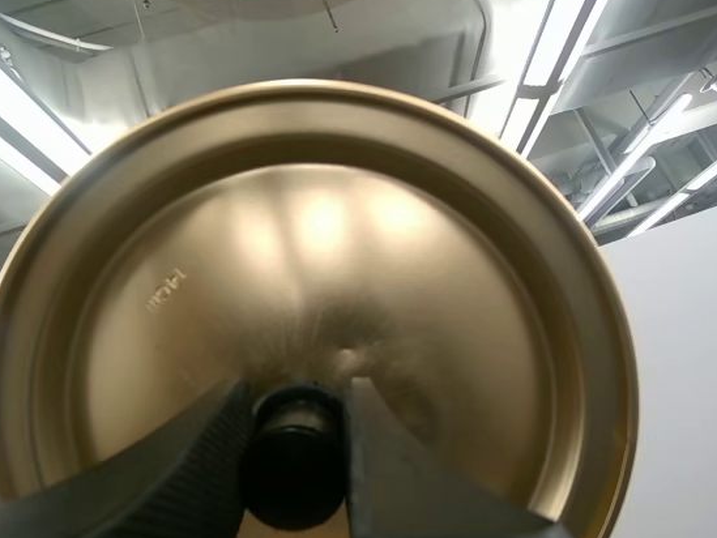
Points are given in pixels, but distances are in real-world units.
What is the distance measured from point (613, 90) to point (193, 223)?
293.4 cm

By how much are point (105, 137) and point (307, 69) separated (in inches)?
31.73

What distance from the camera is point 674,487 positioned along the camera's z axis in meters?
0.429

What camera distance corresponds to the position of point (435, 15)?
75.11 inches

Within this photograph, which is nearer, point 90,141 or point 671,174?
point 90,141

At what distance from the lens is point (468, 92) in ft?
7.209

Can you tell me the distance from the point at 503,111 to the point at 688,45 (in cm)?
94.4

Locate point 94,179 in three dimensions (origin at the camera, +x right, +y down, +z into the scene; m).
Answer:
(-0.080, -0.027, 0.153)

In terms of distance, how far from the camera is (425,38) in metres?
1.914

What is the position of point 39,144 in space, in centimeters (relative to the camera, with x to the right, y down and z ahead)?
(-107.9, -42.3, 169.6)

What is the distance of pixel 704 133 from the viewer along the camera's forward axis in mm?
4420

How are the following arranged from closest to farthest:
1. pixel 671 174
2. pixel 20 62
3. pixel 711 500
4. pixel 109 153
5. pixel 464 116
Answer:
pixel 109 153 < pixel 711 500 < pixel 20 62 < pixel 464 116 < pixel 671 174

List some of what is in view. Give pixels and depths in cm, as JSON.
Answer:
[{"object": "gold lid", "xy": [319, 247], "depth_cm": 16.2}]

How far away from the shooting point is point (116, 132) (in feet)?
6.233

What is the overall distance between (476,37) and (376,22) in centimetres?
39.6

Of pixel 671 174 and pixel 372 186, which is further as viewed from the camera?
pixel 671 174

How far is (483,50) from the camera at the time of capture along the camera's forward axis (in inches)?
80.70

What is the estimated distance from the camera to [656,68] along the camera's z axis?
8.288ft
